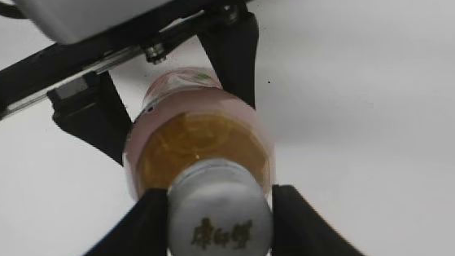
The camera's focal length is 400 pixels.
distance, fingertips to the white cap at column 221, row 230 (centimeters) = 2.0
